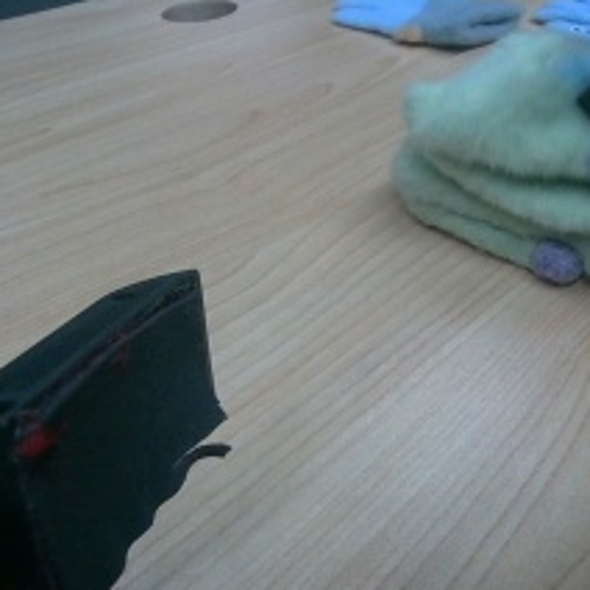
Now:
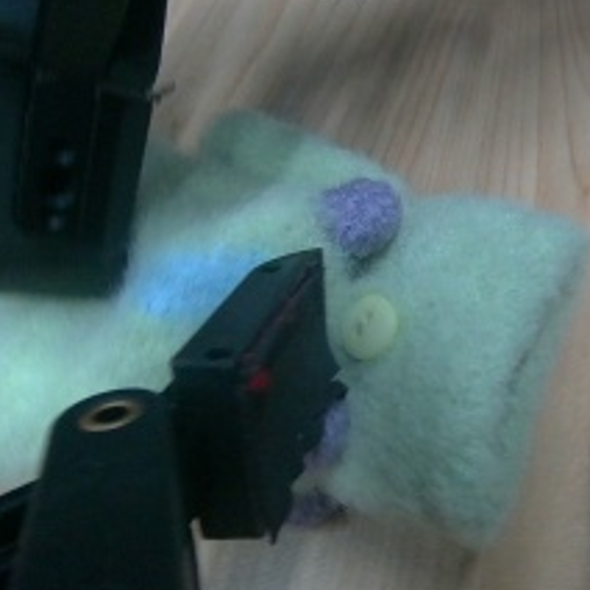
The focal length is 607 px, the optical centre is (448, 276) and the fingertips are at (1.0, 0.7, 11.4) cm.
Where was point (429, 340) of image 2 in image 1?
out of view
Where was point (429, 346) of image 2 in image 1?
out of view
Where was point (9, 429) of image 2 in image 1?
[462, 116]
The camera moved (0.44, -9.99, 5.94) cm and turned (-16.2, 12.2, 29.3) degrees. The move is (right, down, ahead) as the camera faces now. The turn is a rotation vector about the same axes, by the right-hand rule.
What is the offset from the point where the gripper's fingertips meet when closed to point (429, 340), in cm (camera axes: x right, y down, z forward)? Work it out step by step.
Same point in image 1: out of view, so can't triangulate
Depth by eye ≈ 10.0 cm
Right of the camera = (x - centre x) · depth / focal length = (429 - 448) · 10.0 / 607 = -0.3 cm
Down from the camera = (y - centre y) · depth / focal length = (340 - 276) · 10.0 / 607 = 1.1 cm
From the fingertips = (right, down, depth) - fingertips = (-0.3, 1.1, 10.0) - (1.0, 0.7, 11.4) = (-1.3, 0.4, -1.4) cm
Would the fingertips close on that exact spot? yes
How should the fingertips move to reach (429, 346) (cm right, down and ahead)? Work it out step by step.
Same point in image 1: out of view, so can't triangulate
Depth by eye ≈ 9.9 cm
Right of the camera = (x - centre x) · depth / focal length = (429 - 448) · 9.9 / 607 = -0.3 cm
Down from the camera = (y - centre y) · depth / focal length = (346 - 276) · 9.9 / 607 = 1.1 cm
From the fingertips = (right, down, depth) - fingertips = (-0.3, 1.1, 9.9) - (1.0, 0.7, 11.4) = (-1.3, 0.4, -1.5) cm
Would the fingertips close on that exact spot? yes
